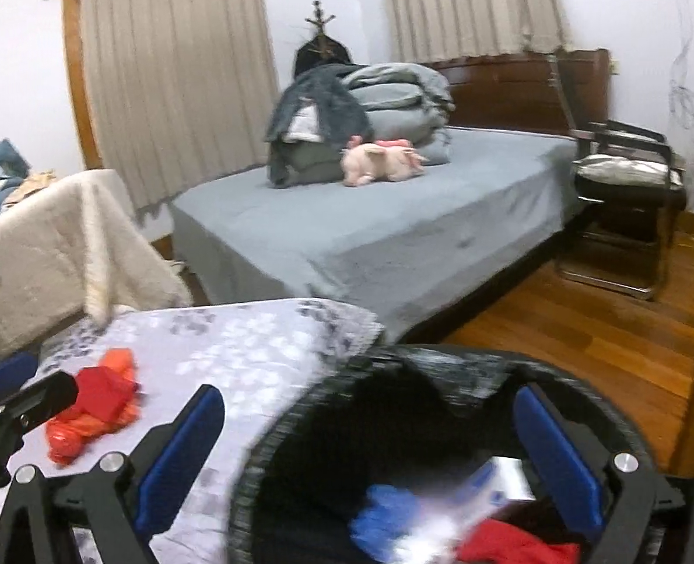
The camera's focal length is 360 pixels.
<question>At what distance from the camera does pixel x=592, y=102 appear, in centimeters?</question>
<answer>About 154.6 centimeters.</answer>
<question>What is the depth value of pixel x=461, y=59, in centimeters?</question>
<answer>About 216.2 centimeters.</answer>
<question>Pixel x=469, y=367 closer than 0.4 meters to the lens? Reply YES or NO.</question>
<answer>YES.</answer>
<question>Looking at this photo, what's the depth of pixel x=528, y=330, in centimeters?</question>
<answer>About 109.5 centimeters.</answer>
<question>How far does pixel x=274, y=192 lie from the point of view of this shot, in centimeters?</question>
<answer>About 150.6 centimeters.</answer>
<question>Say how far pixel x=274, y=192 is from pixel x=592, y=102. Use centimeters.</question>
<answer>About 187.4 centimeters.</answer>
